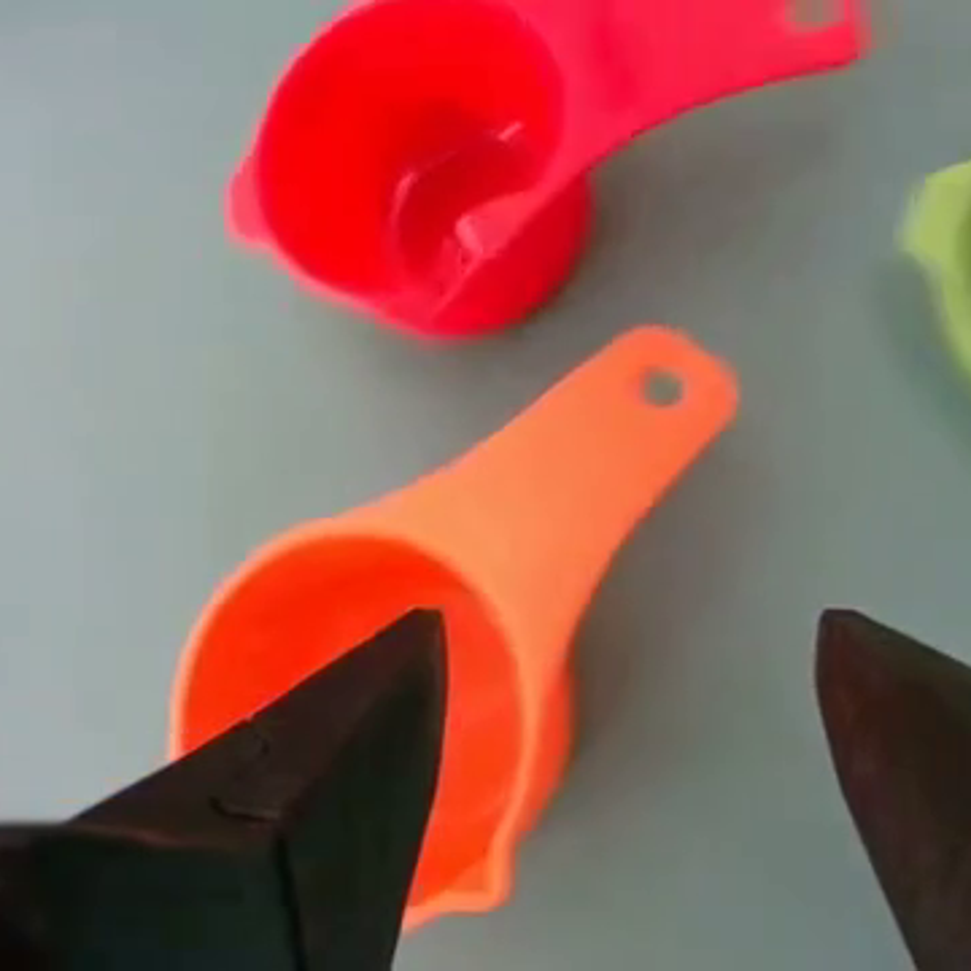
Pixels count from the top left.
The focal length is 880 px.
Q: How far do the arm's fingertips sit from the orange cup at [316, 605], in centimetres? Round it. Digits only.
A: 8
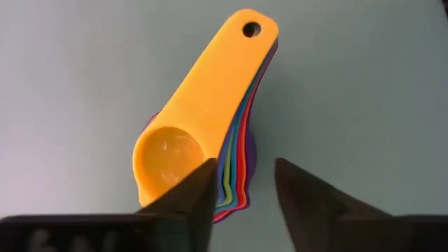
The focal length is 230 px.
Q: How far do the arm's fingertips sit from the measuring cups at [204, 133], in centimetres? Round it. Digits only.
A: 3
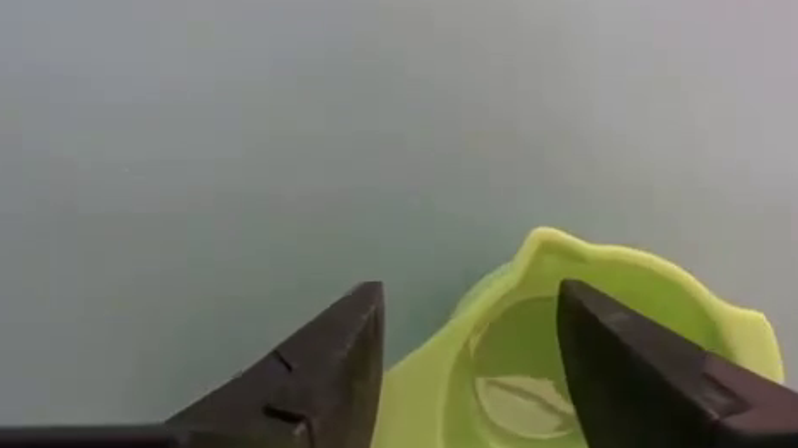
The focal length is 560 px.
Q: How far do the arm's fingertips sit from the green cup at [513, 349], in centimetres? Round it. Digits only.
A: 3
